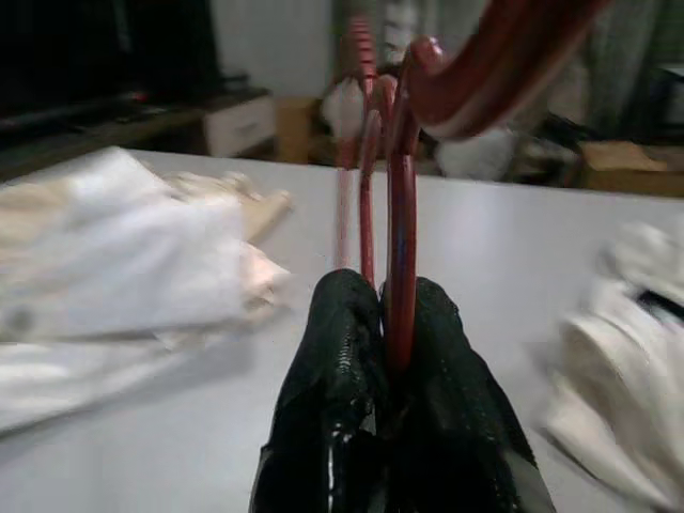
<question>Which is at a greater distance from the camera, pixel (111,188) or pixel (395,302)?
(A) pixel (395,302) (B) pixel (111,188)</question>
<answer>(B)</answer>
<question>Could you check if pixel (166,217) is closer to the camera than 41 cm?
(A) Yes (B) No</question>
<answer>(A)</answer>
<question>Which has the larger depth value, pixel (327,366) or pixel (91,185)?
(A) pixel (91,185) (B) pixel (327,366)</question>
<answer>(A)</answer>
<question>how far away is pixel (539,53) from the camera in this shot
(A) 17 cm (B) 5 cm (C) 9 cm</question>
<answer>(B)</answer>
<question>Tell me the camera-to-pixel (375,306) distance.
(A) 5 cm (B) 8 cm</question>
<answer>(B)</answer>
